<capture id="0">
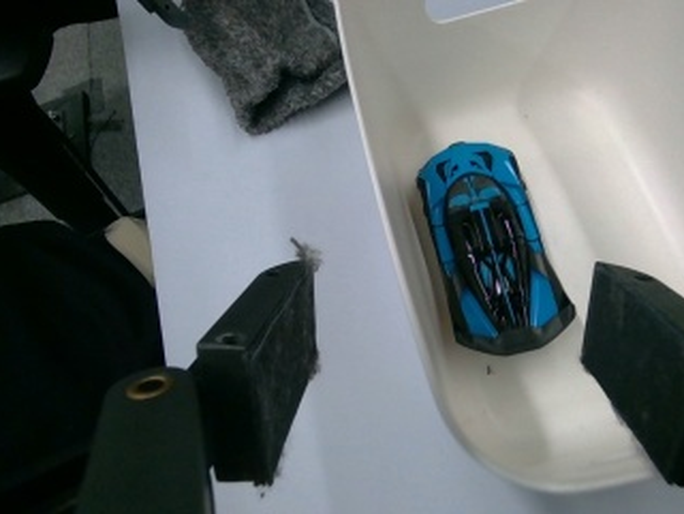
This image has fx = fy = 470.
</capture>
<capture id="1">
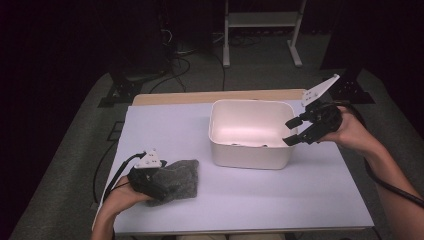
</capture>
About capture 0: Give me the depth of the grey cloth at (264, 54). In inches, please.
Approximately 13.7 inches.

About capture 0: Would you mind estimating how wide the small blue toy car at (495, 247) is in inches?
Approximately 2.5 inches.

